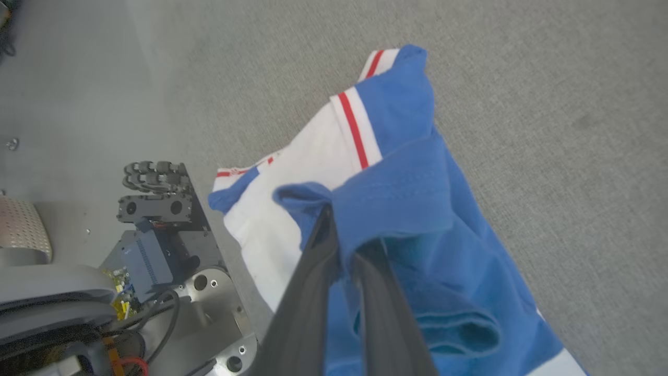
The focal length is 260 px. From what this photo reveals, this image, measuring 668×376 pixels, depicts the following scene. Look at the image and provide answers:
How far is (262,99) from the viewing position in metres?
0.219

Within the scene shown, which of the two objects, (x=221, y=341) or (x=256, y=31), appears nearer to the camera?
(x=256, y=31)

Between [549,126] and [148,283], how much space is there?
59.7 cm

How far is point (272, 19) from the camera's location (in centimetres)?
22.6

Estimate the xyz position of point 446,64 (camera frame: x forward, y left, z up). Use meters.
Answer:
(0.180, -0.079, 0.086)

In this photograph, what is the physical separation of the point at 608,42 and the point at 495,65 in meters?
0.076

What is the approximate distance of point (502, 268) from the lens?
133 millimetres

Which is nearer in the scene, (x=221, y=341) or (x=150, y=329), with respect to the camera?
(x=150, y=329)

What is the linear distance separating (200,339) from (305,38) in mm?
402

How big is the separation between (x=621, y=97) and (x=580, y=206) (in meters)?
0.077

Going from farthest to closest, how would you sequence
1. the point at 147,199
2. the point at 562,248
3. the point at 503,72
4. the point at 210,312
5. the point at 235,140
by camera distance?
the point at 147,199
the point at 210,312
the point at 235,140
the point at 503,72
the point at 562,248

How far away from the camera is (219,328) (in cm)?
40.8

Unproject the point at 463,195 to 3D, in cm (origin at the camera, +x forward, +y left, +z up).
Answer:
(15.2, -7.6, -0.4)

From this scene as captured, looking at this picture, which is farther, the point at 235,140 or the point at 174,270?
the point at 174,270

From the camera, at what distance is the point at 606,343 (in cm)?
13.7

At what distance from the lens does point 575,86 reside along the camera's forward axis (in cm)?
16.1

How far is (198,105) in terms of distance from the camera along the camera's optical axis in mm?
242

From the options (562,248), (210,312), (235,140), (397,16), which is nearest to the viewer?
(562,248)

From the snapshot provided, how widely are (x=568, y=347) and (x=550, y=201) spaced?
0.084 metres

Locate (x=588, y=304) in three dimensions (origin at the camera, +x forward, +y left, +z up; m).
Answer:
(0.142, -0.145, -0.067)

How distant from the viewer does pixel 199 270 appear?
19.39 inches

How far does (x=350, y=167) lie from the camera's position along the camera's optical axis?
0.528 ft

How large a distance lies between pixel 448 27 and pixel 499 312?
0.188 m
